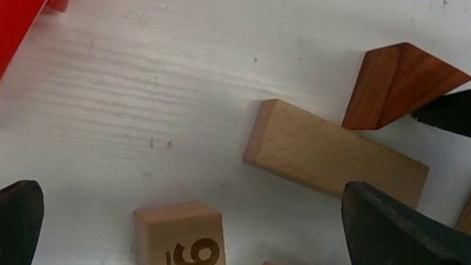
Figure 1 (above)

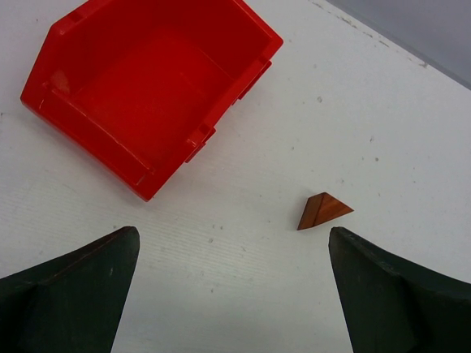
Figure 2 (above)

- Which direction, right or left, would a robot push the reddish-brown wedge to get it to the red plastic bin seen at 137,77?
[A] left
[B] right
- A
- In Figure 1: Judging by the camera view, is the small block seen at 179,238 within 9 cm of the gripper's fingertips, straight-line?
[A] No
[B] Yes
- B
